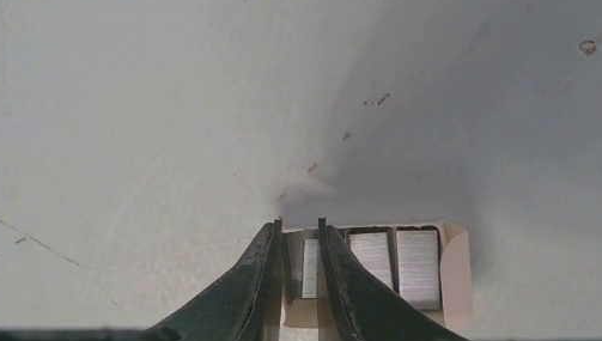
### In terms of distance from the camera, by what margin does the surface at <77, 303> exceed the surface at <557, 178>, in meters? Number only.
0.06

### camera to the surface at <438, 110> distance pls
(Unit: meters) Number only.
0.15

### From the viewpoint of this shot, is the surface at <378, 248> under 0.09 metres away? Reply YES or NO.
NO

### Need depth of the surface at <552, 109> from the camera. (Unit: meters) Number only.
0.14

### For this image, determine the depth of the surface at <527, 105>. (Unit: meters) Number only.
0.15

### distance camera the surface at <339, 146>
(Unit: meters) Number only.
0.16

